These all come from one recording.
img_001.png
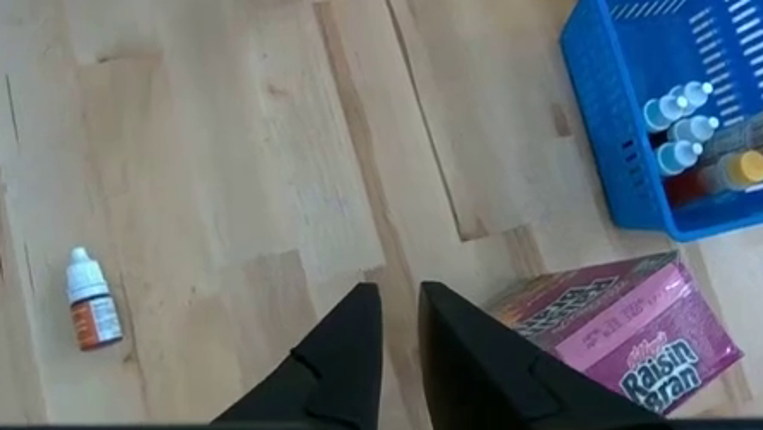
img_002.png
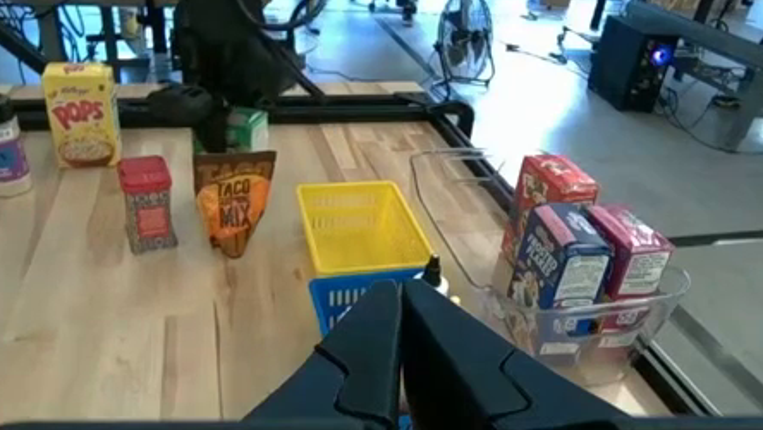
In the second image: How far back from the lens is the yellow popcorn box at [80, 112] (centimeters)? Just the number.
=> 67
